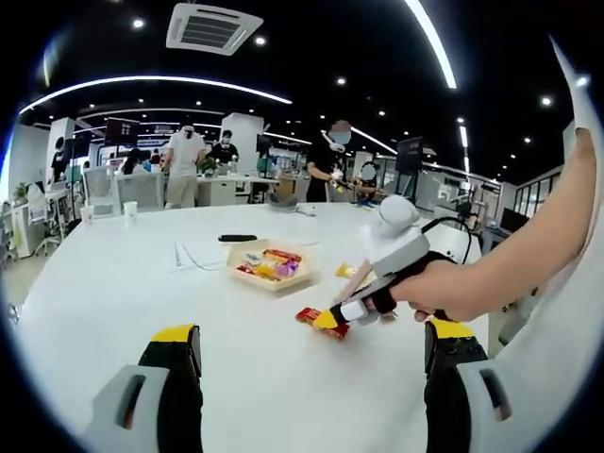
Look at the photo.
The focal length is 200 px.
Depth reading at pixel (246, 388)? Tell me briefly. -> It's roughly 16.7 centimeters from the lens.
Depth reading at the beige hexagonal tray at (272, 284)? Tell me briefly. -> It's roughly 34.7 centimeters from the lens.
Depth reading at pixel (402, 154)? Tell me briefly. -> It's roughly 194.4 centimeters from the lens.
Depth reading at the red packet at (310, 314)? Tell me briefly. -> It's roughly 30.5 centimeters from the lens.
